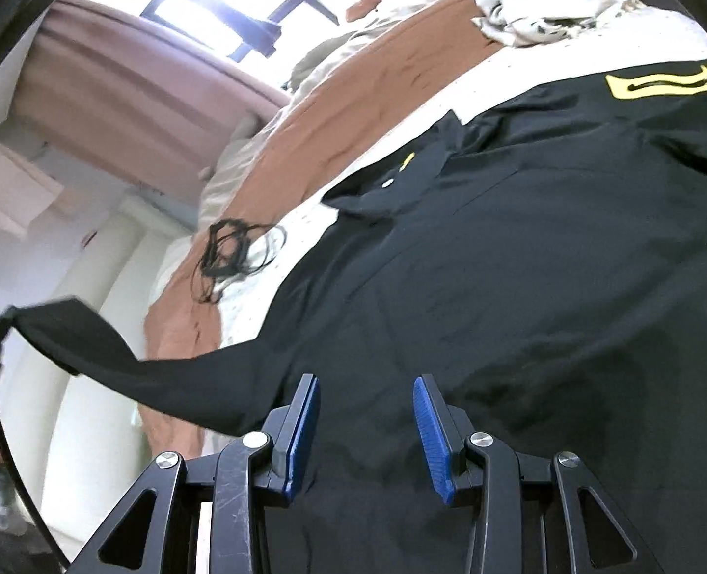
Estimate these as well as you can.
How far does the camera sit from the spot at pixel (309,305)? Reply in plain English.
0.368 m, roughly.
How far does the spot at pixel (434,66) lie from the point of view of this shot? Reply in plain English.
Around 0.477 m.
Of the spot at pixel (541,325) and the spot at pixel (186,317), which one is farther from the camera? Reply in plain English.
The spot at pixel (186,317) is further away.
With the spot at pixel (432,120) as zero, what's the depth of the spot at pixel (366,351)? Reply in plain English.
Approximately -0.172 m.
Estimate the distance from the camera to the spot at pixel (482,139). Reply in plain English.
I'd say 0.290 m.
